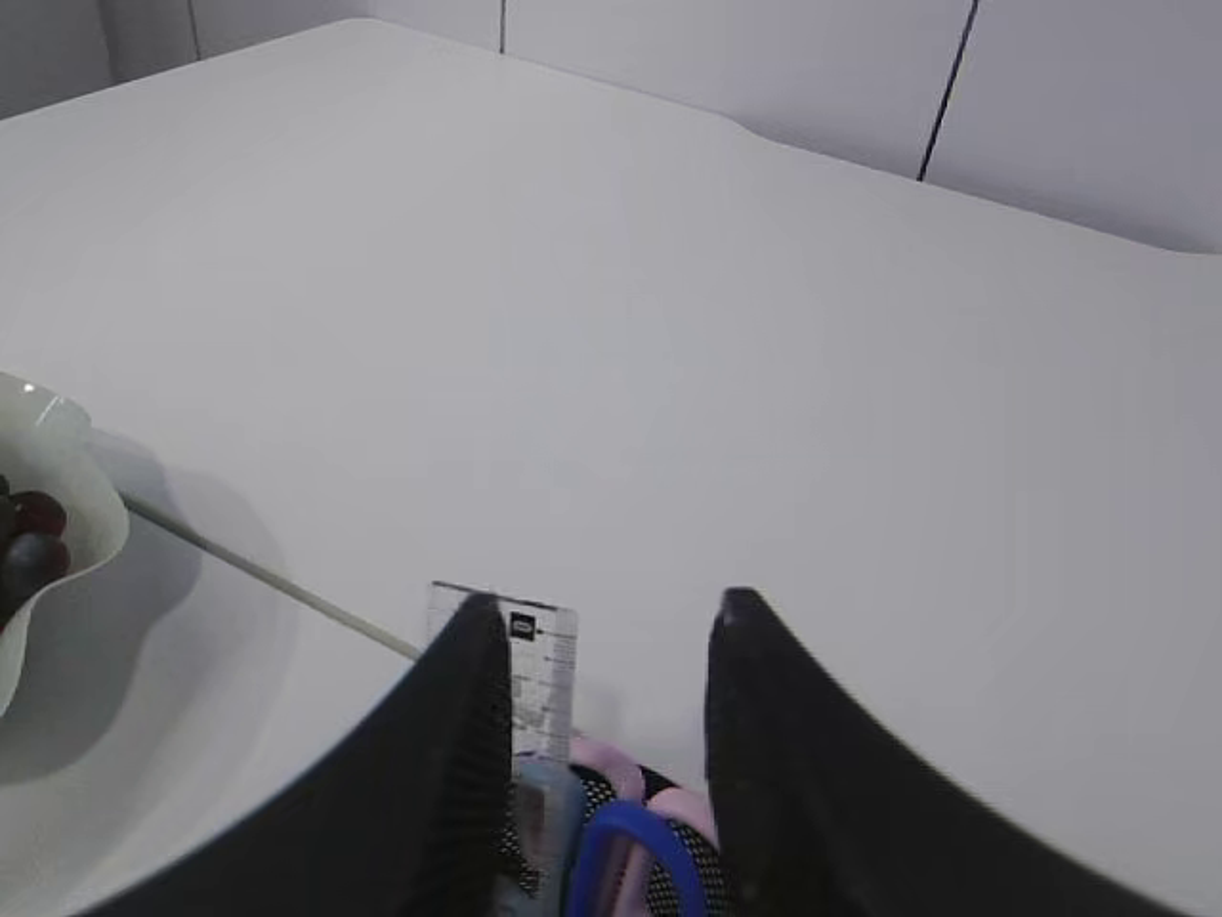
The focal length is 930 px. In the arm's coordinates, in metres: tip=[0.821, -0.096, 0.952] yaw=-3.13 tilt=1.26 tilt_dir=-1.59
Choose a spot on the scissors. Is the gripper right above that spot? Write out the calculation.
Scissors: at (623, 849)
Going straight down, the gripper lands at: (560, 888)
Offset right in the picture ≈ 0.012 m
Offset up in the picture ≈ 0.005 m
Picture right, in the arm's axes = (cos(yaw), sin(yaw)) = (cos(-3.13), sin(-3.13)) = (-1.000, -0.012)
Picture up, in the arm's axes = (-sin(yaw), cos(yaw)) = (0.012, -1.000)
Move = offset right × picture right + offset up × picture up = 0.012 × (-1.000, -0.012) + 0.005 × (0.012, -1.000) = (-0.012, -0.005) m
Target = tip + move = (0.821, -0.096) + (-0.012, -0.005) = (0.809, -0.101) m
Length of the move = √((-0.012)² + (-0.005)²) = 0.013 m
Lined up (within 0.02 m)? 0.013 < 0.02, so yes
